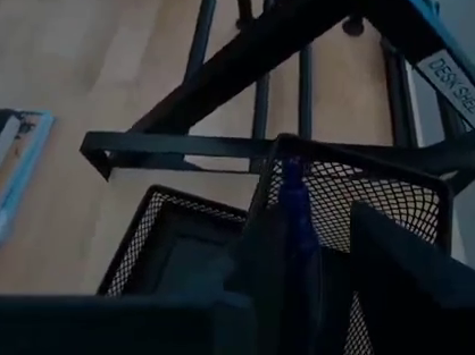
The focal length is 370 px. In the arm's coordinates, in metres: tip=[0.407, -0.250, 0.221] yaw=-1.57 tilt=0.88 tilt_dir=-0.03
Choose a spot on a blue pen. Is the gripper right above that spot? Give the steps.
Blue pen: pixel (296, 202)
Spot straight below the gripper: (283, 309)
Offset right in the image: about -0.006 m (as if seen from straight overhead; perspective puts the point's pixel right of the landing spot)
Offset up in the image: about 0.001 m
Image right, in the arm's axes = (cos(yaw), sin(yaw)) = (cos(-1.57), sin(-1.57)) = (0.001, -1.000)
Image up, in the arm's axes = (-sin(yaw), cos(yaw)) = (1.000, 0.001)
Move = offset right * image right + offset up * image up = -0.006 * (0.001, -1.000) + 0.001 * (1.000, 0.001) = (0.001, 0.006) m
Target = tip + move = (0.407, -0.250) + (0.001, 0.006) = (0.408, -0.244) m
Length of the move = sqrt(0.001^2 + 0.006^2) = 0.006 m
Lined up (within 0.02 m)? 0.006 < 0.02, so yes
